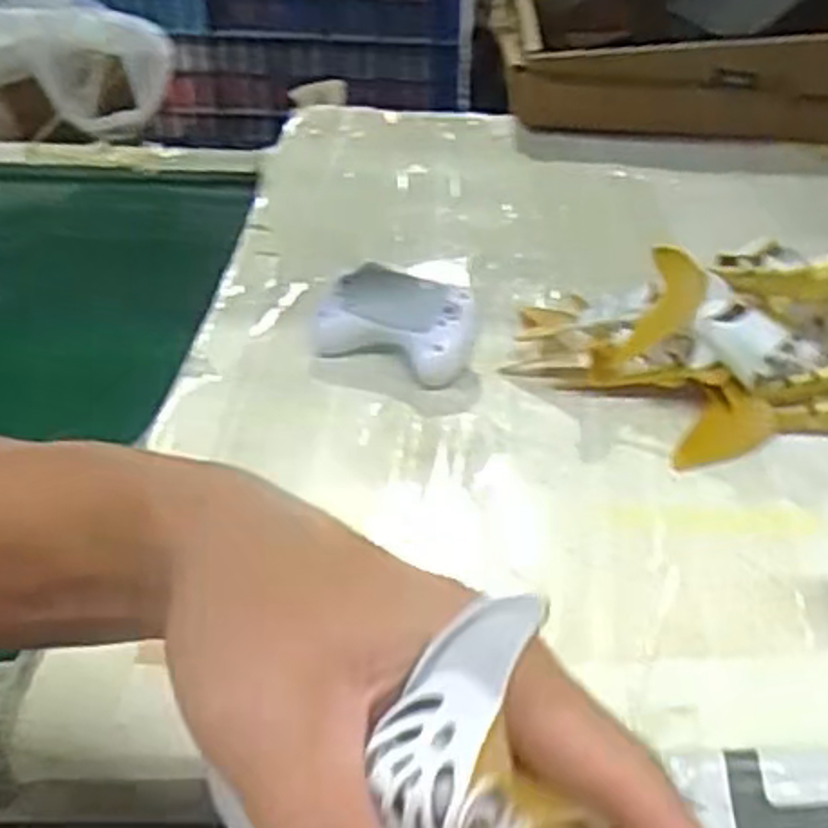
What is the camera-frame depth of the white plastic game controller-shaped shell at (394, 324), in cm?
70.8
